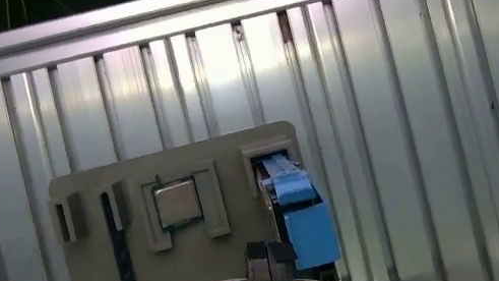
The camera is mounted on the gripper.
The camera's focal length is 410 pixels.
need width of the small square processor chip 3.3 centimetres
